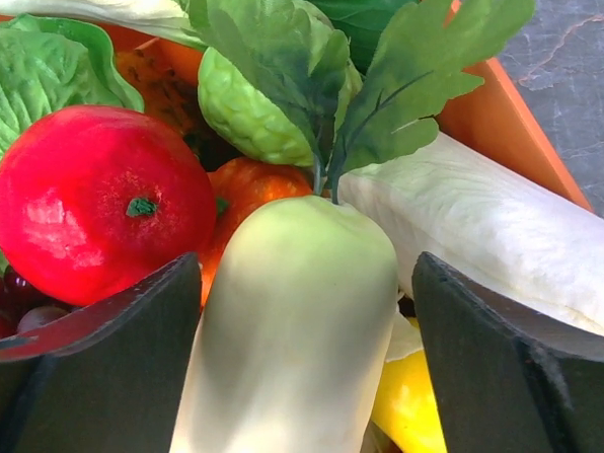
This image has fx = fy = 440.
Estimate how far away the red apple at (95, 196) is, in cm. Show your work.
Physical size ≈ 6.9 cm
Edges: (0, 249), (187, 146)
Size in pixels = √((187 - 0)² + (249 - 146)²) = 213 px
Depth = focal length × physical size / size in pixels = 440 × 6.9 / 213 = 14.3 cm
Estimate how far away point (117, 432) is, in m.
0.084
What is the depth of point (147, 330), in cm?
10.0
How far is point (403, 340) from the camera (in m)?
0.187
